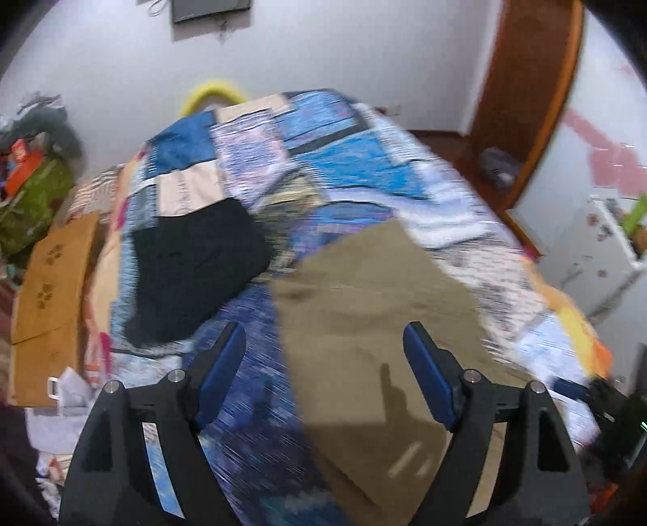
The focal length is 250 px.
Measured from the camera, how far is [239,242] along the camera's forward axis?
37.7 centimetres

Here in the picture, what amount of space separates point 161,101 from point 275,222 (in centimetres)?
124.7

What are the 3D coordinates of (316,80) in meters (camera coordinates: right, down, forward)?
(-0.047, -1.092, 1.215)

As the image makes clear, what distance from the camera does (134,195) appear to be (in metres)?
0.43

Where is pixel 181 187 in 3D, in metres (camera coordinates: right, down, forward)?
(-0.324, -0.166, 0.479)

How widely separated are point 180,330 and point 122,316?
0.11 metres

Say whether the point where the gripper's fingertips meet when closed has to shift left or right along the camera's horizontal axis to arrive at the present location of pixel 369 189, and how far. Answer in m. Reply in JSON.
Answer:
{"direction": "right", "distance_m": 0.075}

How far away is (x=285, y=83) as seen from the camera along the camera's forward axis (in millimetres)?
1166

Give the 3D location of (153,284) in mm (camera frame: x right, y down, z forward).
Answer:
(-282, 38, 340)

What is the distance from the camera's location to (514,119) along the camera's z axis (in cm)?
133.5

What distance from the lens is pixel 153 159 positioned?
49.6 cm

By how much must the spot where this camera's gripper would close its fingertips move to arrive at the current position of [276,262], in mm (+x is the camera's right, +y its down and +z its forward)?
(-63, -32, 194)

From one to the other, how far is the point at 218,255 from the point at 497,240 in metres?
0.52

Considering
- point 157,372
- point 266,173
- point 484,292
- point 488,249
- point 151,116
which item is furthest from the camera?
point 151,116

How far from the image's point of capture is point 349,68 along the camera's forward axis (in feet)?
3.97

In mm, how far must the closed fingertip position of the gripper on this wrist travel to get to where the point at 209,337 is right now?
216

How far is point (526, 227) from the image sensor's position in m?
1.12

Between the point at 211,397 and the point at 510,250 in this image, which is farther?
the point at 510,250

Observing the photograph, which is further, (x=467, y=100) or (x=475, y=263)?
(x=467, y=100)

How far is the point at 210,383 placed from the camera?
72 millimetres

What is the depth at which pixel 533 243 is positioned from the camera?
108.6cm

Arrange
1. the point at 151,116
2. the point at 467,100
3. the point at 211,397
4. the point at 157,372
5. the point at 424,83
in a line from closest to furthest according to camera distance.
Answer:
the point at 211,397 < the point at 157,372 < the point at 151,116 < the point at 424,83 < the point at 467,100

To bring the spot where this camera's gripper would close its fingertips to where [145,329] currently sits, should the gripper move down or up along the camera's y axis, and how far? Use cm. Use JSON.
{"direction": "down", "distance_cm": 6.4}

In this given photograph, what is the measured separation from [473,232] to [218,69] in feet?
4.55

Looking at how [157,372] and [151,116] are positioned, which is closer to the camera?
[157,372]

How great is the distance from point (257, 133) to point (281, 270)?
44.4 centimetres

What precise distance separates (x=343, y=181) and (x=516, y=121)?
2056 mm
